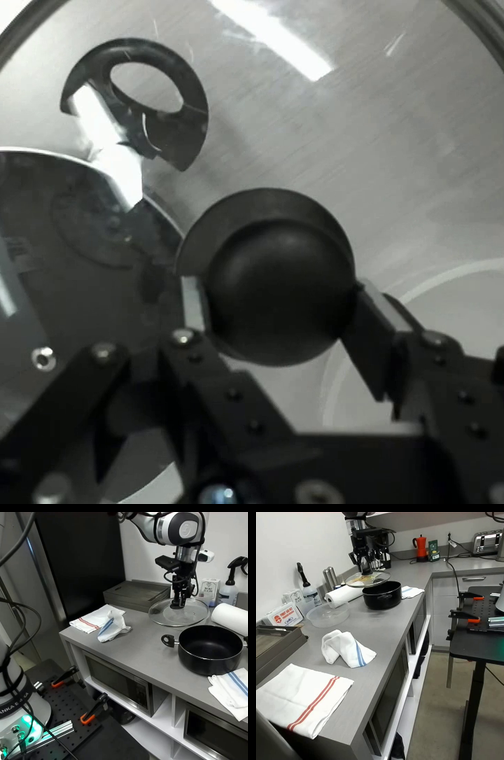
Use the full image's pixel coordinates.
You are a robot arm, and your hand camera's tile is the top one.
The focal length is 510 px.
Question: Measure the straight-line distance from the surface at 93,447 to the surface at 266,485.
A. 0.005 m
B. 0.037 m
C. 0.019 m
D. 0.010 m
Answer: B

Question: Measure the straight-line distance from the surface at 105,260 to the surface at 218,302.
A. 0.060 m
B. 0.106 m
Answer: A

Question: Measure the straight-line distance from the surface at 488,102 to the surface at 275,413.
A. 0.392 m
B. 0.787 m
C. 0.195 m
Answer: A

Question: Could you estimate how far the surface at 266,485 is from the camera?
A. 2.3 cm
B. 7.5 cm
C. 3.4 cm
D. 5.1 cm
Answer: B

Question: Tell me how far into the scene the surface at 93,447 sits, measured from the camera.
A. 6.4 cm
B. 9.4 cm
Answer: B

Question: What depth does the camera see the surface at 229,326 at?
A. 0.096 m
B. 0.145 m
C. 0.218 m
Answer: B

